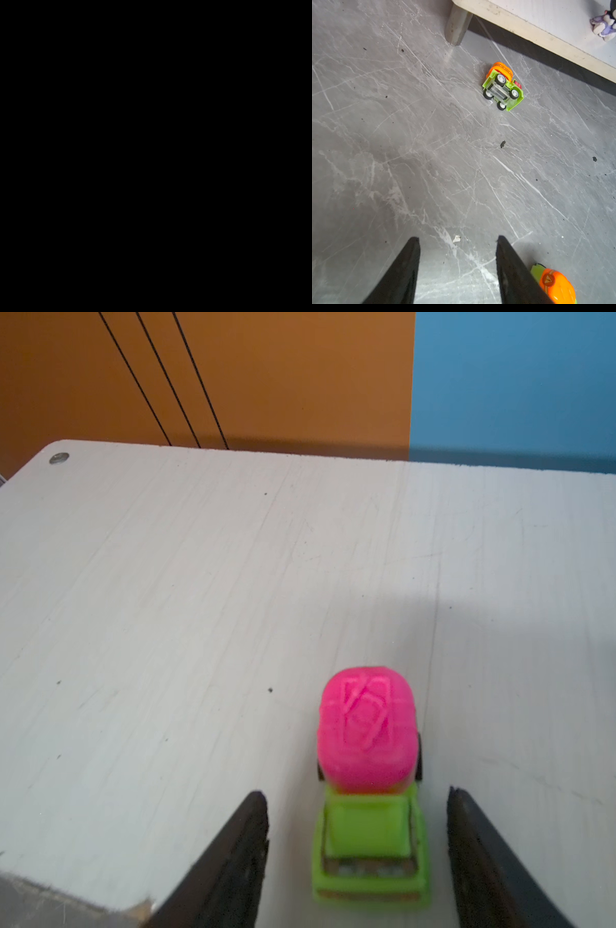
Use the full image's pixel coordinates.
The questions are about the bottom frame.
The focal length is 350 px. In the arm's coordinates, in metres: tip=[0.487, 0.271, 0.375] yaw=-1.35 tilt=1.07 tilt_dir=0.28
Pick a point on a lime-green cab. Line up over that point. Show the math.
Lime-green cab: at (369, 828)
Going straight down, the gripper lands at: (352, 807)
Gap right in the picture ≈ 0.006 m
Gap up in the picture ≈ -0.005 m
Picture right, in the arm's axes = (cos(yaw), sin(yaw)) = (cos(-1.35), sin(-1.35)) = (0.219, -0.976)
Picture up, in the arm's axes = (-sin(yaw), cos(yaw)) = (0.976, 0.219)
Move = gap right × picture right + gap up × picture up = 0.006 × (0.219, -0.976) + (-0.005) × (0.976, 0.219) = (-0.004, -0.007) m
Goal = tip + move = (0.487, 0.271) + (-0.004, -0.007) = (0.483, 0.264) m
Length of the move = √((-0.004)² + (-0.007)²) = 0.008 m
Already lined up (within 0.02 m)? 0.008 < 0.02, so yes
